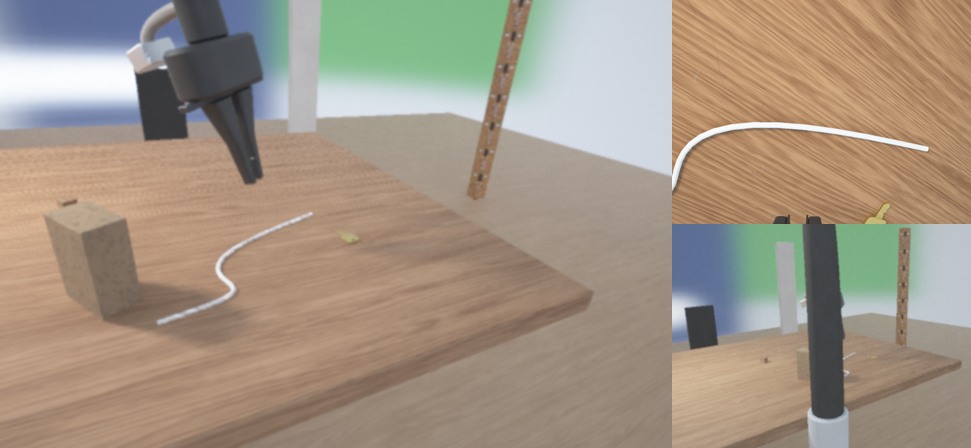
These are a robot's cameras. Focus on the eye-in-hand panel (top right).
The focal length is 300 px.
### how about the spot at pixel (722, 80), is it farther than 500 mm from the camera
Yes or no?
no

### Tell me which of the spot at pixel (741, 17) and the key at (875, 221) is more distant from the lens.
the key at (875, 221)

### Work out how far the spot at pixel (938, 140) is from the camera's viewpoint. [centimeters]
25.8 cm

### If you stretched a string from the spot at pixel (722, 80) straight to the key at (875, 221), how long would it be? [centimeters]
18.7 cm

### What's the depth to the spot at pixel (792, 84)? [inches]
8.4 in

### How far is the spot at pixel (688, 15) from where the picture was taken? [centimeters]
18.5 cm

